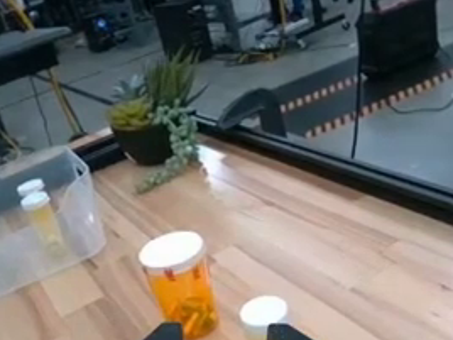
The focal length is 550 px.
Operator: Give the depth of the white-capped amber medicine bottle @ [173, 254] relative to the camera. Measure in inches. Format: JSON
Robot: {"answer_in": 14.7}
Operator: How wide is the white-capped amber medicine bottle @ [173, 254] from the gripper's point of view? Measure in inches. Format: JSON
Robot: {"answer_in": 1.6}
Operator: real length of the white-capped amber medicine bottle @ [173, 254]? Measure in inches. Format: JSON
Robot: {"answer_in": 3.1}
